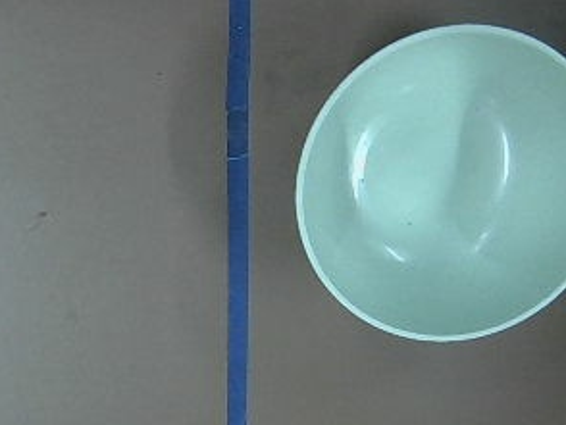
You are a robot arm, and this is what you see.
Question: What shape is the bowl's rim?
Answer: round

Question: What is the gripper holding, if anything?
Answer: nothing visible

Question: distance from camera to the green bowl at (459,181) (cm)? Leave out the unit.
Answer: 43.7

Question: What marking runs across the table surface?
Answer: a straight blue tape line

